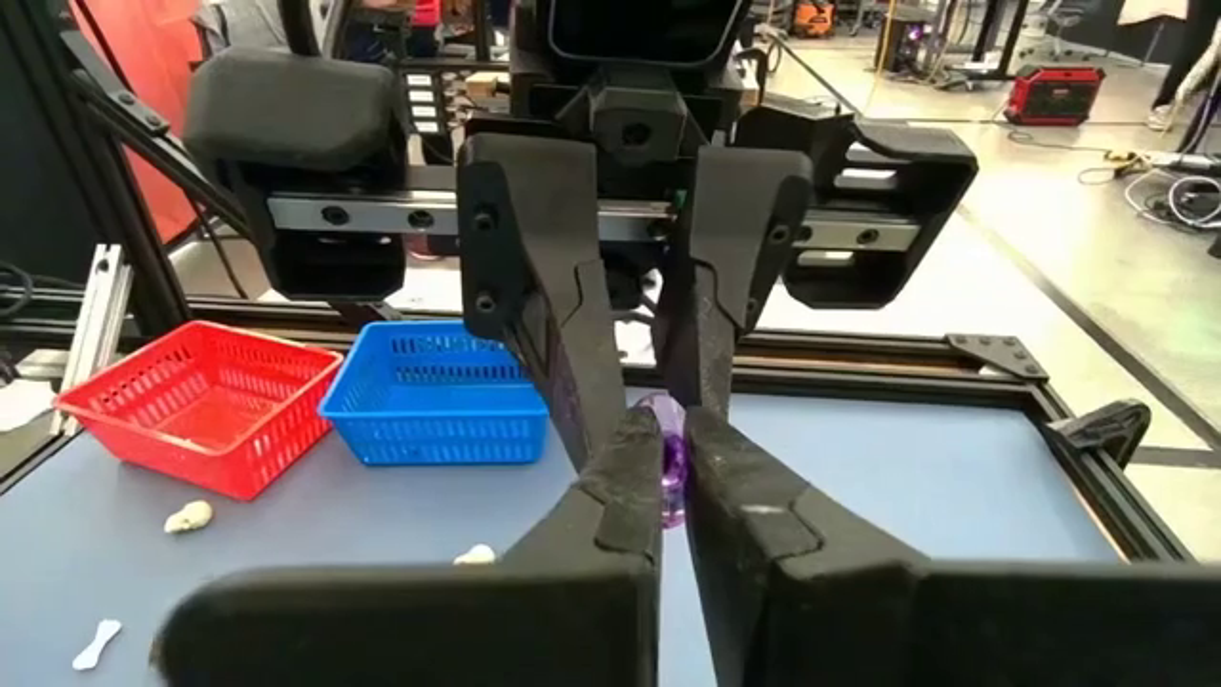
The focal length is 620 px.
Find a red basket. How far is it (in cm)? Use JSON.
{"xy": [197, 409], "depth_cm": 49.4}
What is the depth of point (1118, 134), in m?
3.98
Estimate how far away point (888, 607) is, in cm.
4.0
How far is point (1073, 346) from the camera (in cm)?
207.2
